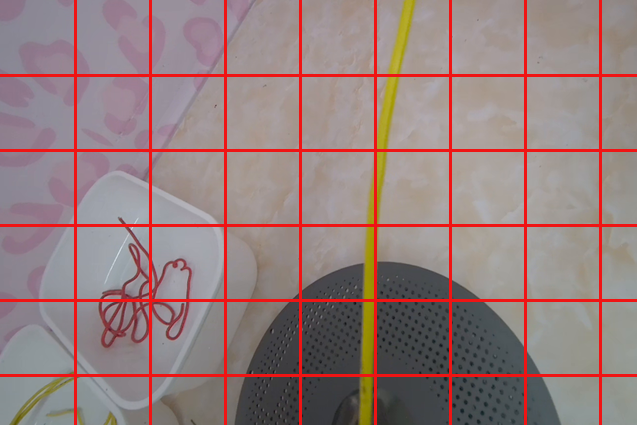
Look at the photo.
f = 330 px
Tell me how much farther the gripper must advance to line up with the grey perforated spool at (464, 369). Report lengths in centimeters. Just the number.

7.0

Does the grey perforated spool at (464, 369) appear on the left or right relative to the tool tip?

right

